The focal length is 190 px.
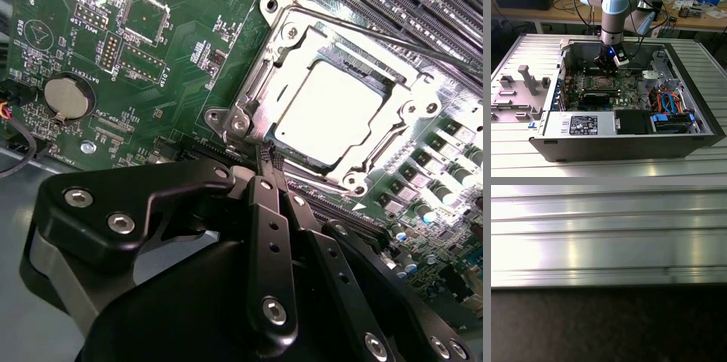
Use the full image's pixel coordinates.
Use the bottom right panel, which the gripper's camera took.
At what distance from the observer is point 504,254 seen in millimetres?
208

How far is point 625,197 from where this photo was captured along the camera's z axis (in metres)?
0.196

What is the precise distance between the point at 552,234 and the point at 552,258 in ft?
0.085

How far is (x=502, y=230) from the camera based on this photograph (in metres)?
0.209

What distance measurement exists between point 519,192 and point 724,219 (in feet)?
0.714

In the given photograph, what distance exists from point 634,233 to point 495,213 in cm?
15.3

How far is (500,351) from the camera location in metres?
0.175

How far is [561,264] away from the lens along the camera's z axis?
200 millimetres

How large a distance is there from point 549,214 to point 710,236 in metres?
0.169

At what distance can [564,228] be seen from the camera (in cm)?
20.2

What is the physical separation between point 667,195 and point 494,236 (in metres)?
0.191

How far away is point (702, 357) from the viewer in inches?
8.93

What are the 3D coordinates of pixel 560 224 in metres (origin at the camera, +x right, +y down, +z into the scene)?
(-0.052, -0.052, 0.202)

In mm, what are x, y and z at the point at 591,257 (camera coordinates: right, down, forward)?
(-18, -17, 197)

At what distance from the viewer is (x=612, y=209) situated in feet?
0.646

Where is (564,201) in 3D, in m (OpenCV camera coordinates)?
(-0.047, -0.076, 0.202)

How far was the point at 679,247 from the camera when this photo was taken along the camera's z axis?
0.188 metres

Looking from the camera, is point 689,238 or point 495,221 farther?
point 495,221

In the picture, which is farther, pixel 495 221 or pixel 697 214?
pixel 495 221

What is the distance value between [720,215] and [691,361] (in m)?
0.175
